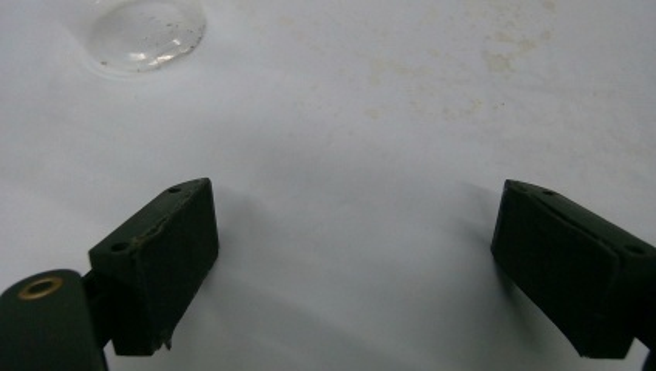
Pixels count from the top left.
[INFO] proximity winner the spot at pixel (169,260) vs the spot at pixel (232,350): the spot at pixel (169,260)
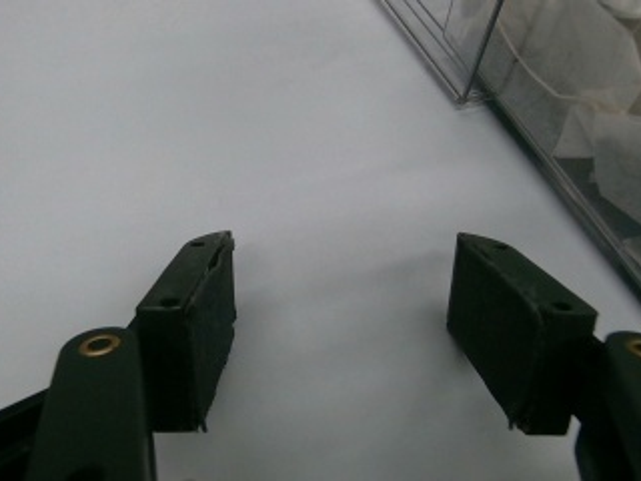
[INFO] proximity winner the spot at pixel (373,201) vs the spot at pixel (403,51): the spot at pixel (373,201)
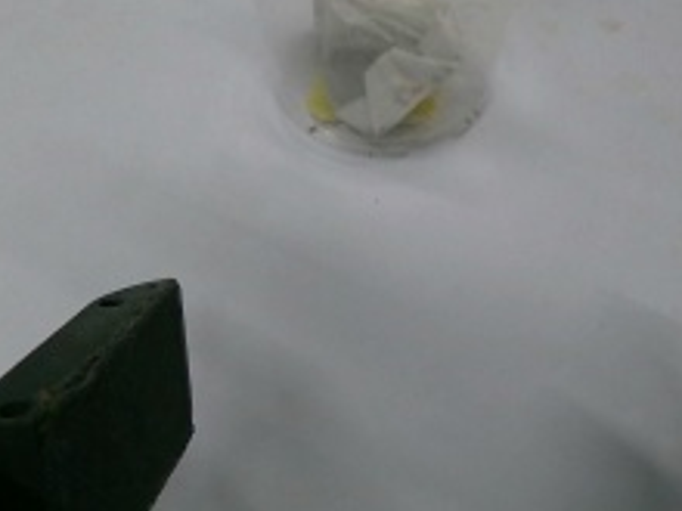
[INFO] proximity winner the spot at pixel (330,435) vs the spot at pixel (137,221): the spot at pixel (330,435)
